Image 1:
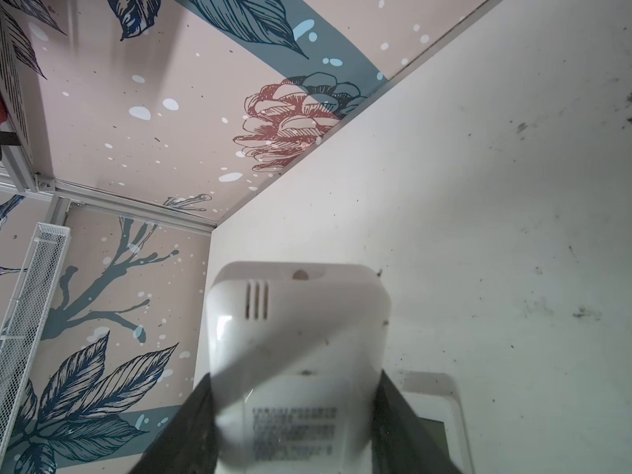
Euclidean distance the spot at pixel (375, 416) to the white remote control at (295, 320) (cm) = 4
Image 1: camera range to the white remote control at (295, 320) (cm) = 7
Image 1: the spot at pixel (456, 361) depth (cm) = 21
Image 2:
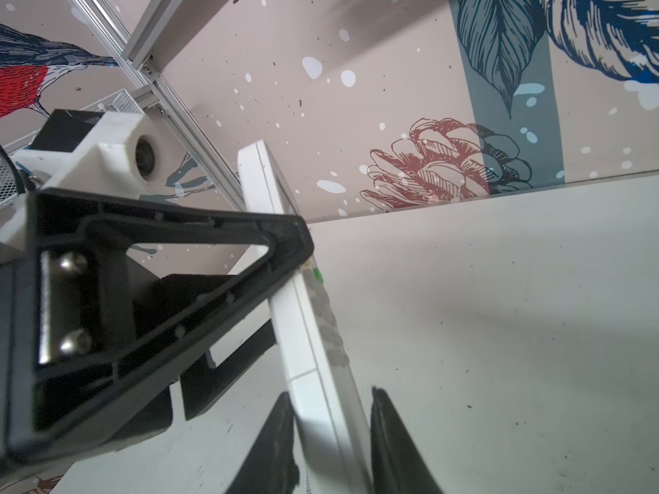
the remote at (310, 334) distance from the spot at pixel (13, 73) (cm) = 68
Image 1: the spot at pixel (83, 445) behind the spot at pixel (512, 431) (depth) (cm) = 36
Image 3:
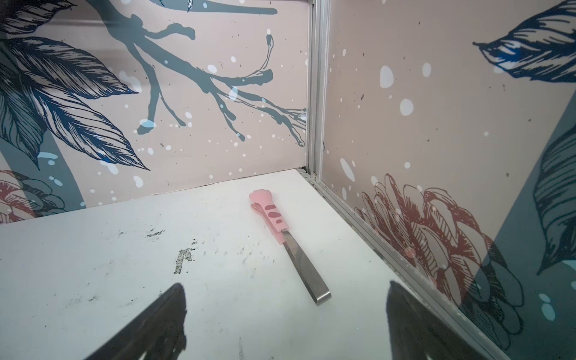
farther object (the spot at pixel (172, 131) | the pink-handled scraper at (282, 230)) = spot at pixel (172, 131)
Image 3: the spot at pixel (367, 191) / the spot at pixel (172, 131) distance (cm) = 46
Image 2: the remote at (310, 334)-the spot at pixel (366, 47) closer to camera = remote at (310, 334)
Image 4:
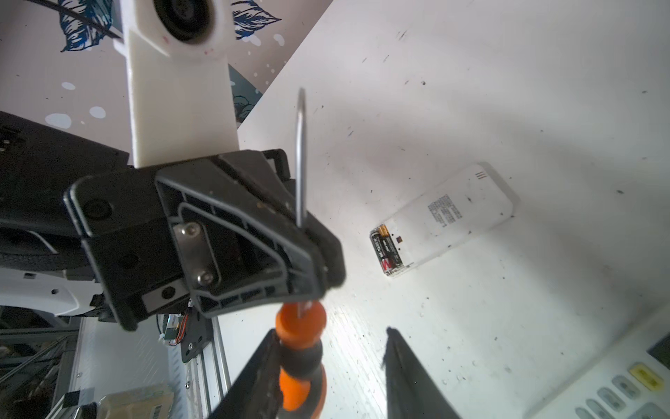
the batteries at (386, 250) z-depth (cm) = 24
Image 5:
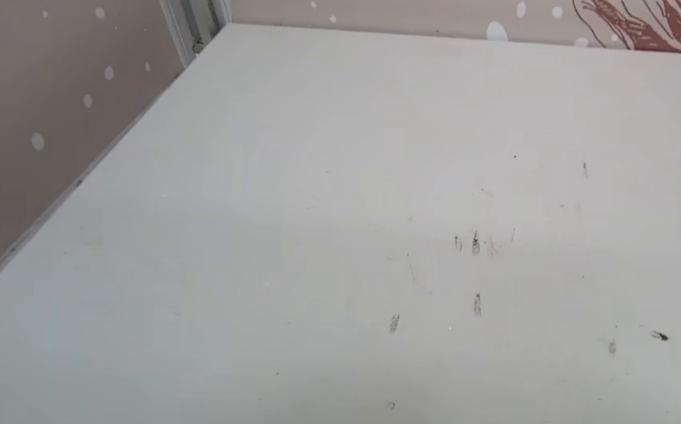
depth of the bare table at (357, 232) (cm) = 29
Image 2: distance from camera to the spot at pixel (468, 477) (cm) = 20
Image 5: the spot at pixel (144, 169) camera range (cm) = 36
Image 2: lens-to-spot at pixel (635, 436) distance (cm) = 17
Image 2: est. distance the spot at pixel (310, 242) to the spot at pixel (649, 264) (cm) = 31
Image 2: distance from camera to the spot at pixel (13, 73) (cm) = 45
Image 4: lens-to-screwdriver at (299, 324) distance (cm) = 9
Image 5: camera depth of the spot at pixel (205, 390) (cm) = 24
